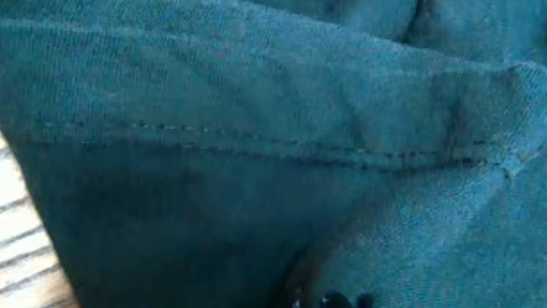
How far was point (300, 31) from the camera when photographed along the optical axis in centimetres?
12.0

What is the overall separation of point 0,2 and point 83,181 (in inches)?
1.46

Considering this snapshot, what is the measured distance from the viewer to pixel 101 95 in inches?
4.53

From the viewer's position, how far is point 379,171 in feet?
0.407

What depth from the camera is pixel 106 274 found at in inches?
4.50

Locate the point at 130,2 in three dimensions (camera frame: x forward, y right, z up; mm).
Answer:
(113, -28, 29)

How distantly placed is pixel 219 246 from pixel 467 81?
6.3 cm

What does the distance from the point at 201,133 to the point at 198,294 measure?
0.031 metres

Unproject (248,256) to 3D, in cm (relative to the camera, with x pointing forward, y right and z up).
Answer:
(11.7, -0.5, -2.0)

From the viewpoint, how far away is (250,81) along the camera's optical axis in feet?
0.392

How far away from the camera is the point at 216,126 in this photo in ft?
0.392

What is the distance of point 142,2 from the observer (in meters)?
0.114

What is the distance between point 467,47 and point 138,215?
0.257 ft

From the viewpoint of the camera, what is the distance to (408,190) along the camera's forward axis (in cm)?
12.2

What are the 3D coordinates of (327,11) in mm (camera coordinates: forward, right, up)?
(126, 12, 31)

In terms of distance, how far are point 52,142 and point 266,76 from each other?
43mm

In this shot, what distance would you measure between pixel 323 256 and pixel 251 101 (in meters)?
0.035

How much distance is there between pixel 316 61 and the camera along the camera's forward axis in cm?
12.1
